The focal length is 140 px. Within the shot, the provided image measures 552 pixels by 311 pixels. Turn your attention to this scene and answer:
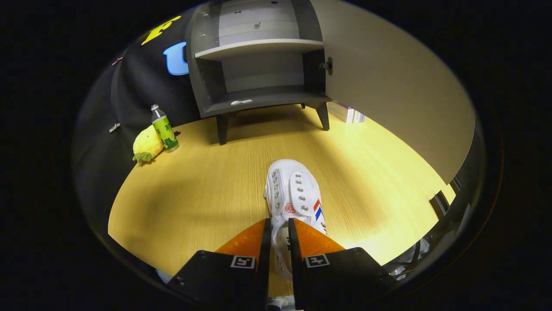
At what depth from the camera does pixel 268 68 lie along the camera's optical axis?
44.8 cm

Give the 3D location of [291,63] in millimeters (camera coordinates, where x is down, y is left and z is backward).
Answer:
(-449, -48, -439)

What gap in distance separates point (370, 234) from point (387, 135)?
1.327ft

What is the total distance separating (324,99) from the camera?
328 mm

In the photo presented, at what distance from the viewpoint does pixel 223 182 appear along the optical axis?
0.918 ft

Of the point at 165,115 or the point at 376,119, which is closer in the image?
the point at 376,119

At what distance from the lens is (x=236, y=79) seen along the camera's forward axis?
1.523ft

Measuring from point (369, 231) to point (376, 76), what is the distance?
0.942 feet

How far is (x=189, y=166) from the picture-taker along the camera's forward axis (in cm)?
32.8

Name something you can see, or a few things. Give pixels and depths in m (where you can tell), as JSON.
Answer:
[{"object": "wooden table", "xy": [194, 190], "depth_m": 0.264}, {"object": "yellow plush toy", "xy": [148, 144]}, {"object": "white shoe", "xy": [293, 190]}, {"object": "green-labelled bottle", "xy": [164, 127], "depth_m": 0.348}, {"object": "shoe cabinet", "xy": [258, 55], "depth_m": 0.397}]

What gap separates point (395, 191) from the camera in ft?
0.727

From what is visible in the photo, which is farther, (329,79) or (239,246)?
(329,79)

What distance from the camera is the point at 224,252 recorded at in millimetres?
77

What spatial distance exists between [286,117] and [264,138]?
6.78 inches

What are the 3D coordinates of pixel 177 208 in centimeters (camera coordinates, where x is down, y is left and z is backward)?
(11.4, 21.4, -22.4)

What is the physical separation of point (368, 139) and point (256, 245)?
435 millimetres

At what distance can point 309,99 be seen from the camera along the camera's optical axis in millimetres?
330

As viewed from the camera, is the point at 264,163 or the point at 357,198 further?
the point at 264,163
